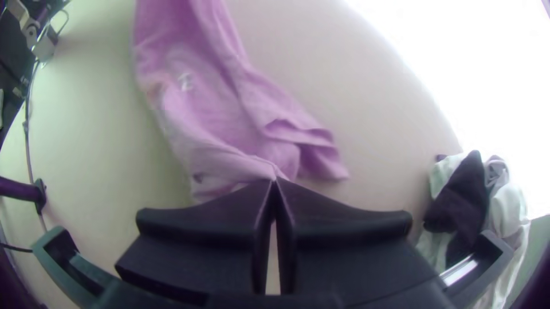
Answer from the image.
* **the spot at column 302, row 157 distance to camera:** 20 cm
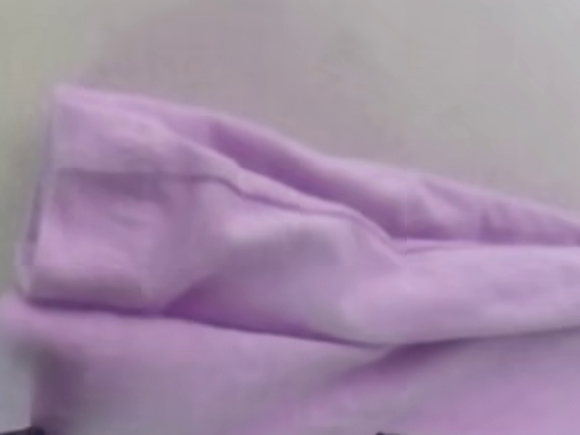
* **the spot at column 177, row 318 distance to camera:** 13 cm
